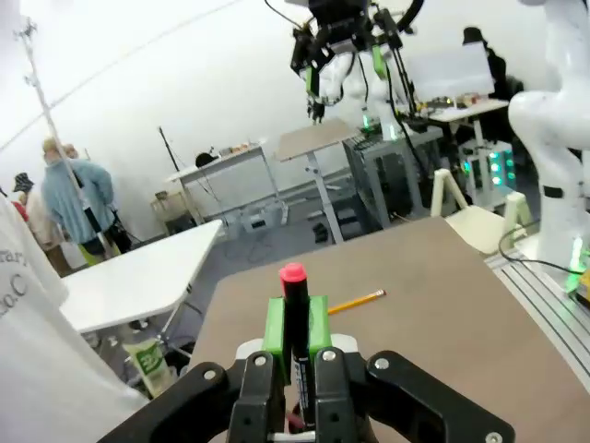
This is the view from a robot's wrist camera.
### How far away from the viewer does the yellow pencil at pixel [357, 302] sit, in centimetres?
I'd say 60.5 cm.

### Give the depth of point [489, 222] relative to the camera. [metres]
It's about 1.046 m away.

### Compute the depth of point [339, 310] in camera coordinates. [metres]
Estimated at 0.607 m.

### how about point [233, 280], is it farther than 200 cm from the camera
No

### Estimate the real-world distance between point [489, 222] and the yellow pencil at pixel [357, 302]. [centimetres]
They're about 73.4 cm apart.

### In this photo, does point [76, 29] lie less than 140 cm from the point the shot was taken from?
No

